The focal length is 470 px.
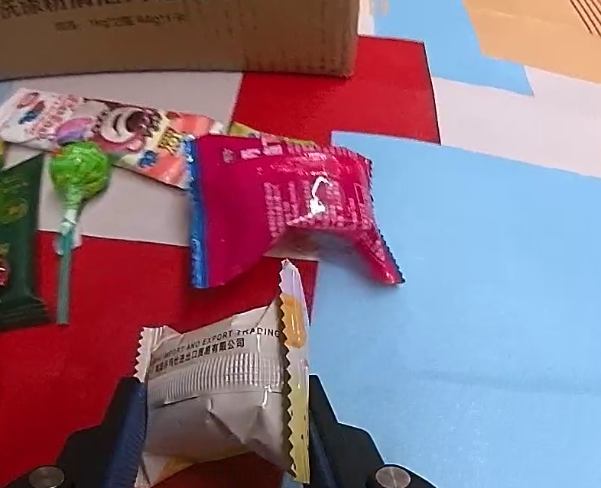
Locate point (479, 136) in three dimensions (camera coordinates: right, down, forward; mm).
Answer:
(85, -50, 206)

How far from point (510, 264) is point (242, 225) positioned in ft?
0.340

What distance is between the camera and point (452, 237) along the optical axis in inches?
6.91

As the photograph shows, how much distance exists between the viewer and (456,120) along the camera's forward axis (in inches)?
8.32

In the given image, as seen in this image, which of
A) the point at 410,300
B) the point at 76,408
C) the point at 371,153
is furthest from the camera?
the point at 371,153

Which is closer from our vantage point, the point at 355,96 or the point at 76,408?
the point at 76,408

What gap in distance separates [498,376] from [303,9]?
0.164m

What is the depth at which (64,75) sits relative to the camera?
23.0 centimetres

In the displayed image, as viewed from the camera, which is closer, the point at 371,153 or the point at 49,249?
the point at 49,249

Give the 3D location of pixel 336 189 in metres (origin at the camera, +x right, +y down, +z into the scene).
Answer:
(0.012, -0.017, 0.151)

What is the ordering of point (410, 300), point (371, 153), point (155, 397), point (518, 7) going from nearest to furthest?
point (155, 397)
point (410, 300)
point (371, 153)
point (518, 7)

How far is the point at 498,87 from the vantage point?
22.7 centimetres

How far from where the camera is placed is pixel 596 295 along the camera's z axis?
163 millimetres

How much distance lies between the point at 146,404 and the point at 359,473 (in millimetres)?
52

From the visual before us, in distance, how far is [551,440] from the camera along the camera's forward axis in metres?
0.134

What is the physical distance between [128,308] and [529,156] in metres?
0.186

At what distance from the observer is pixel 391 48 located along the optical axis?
0.791 feet

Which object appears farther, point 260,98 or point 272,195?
point 260,98

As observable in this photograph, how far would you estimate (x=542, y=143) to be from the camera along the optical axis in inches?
8.10

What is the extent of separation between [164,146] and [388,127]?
0.099 meters

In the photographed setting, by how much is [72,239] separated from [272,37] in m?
0.126

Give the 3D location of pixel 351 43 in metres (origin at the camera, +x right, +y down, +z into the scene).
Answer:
(0.026, -0.092, 0.204)

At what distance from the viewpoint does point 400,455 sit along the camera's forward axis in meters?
0.133
